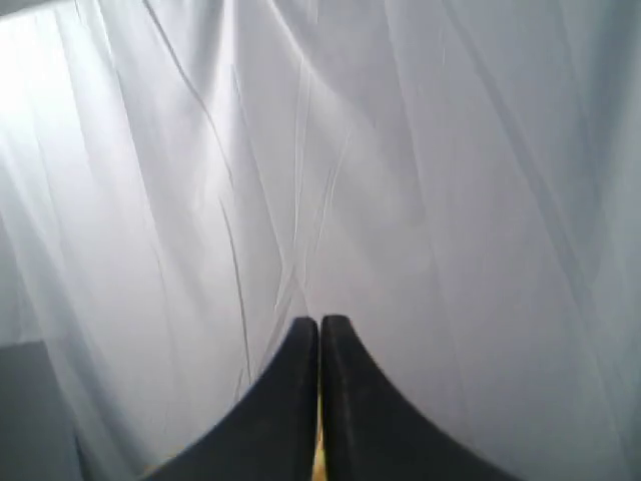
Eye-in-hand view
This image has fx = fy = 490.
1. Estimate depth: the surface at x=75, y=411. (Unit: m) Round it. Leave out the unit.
1.15
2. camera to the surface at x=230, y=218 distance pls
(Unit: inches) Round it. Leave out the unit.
38
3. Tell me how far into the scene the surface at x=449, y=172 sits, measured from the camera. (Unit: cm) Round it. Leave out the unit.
83
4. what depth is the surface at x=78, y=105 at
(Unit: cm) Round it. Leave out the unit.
103
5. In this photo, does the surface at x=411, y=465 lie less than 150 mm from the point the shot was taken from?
yep
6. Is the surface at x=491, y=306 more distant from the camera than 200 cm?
nope
